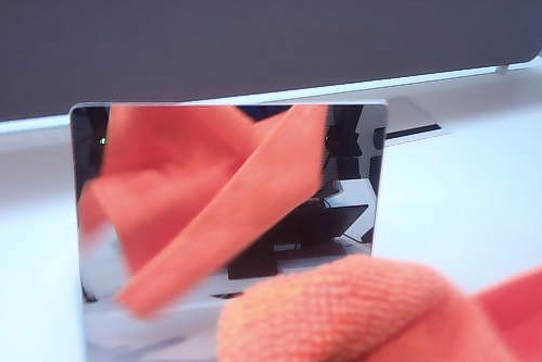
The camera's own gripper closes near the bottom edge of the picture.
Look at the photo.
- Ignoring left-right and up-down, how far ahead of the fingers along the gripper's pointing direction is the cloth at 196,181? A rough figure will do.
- 18 cm
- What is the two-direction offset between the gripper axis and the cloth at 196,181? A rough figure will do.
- Left: 6 cm, then down: 8 cm
